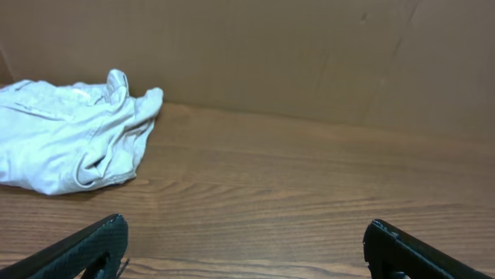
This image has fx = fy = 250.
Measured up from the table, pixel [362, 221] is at 0.00 meters.
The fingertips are 0.20 meters off the table.
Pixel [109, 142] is 0.04 meters above the table.
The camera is 0.28 meters above the table.
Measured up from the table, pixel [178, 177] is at 0.00 meters.
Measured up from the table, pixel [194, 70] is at 0.08 meters.
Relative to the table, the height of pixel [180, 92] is 0.03 meters.
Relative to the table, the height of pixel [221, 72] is 0.09 meters.
